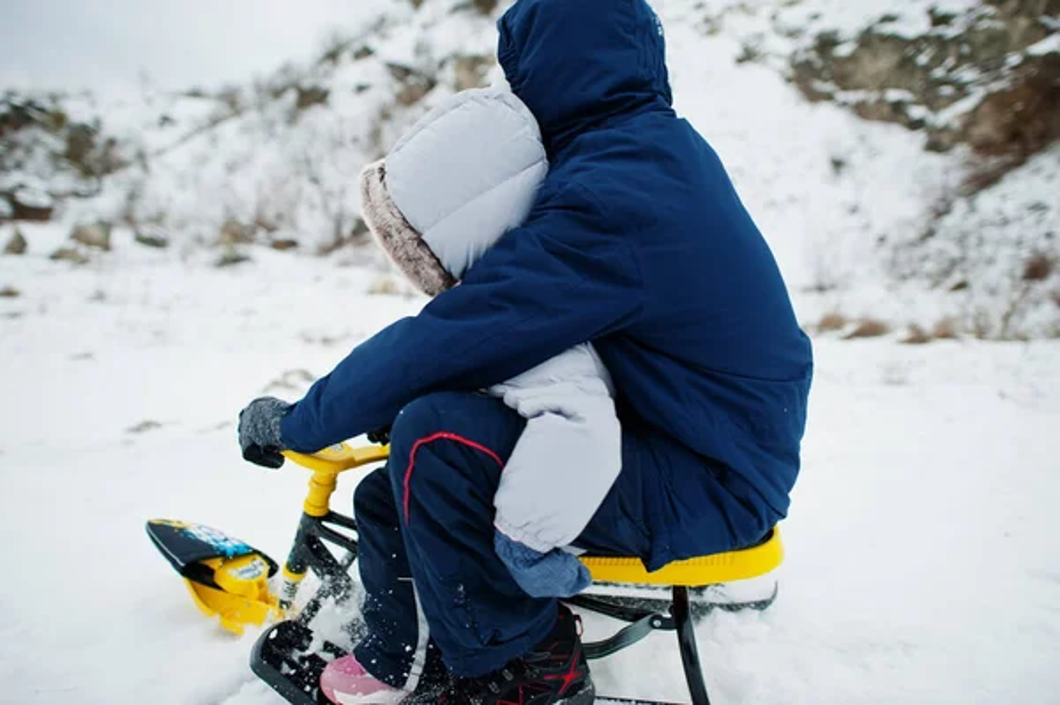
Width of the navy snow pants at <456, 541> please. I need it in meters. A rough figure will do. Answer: 0.38 m.
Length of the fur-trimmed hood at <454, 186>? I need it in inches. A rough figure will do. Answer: 11 in.
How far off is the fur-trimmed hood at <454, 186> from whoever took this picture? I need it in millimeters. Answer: 949 mm.
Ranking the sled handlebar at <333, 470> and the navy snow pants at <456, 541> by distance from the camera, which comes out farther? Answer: The sled handlebar.
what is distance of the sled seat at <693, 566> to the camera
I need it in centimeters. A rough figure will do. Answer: 103 cm.
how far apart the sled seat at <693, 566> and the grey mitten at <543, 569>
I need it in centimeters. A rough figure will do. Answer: 26 cm.
